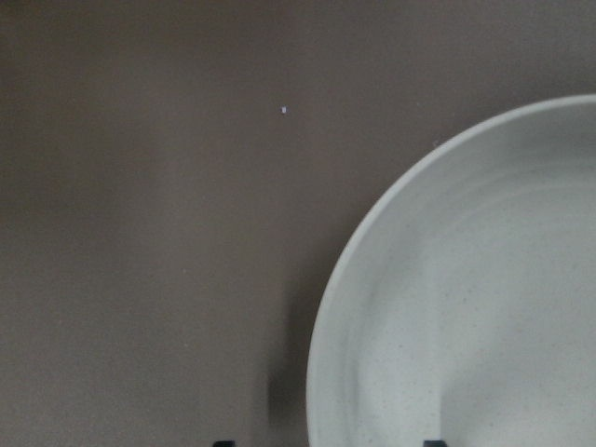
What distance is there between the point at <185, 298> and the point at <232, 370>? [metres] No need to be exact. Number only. 0.03
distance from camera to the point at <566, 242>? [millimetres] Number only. 163
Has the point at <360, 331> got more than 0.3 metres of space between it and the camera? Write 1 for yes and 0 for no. 0
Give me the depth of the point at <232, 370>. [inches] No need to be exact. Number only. 7
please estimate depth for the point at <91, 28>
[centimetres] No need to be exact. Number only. 17
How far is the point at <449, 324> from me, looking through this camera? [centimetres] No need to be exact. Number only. 16
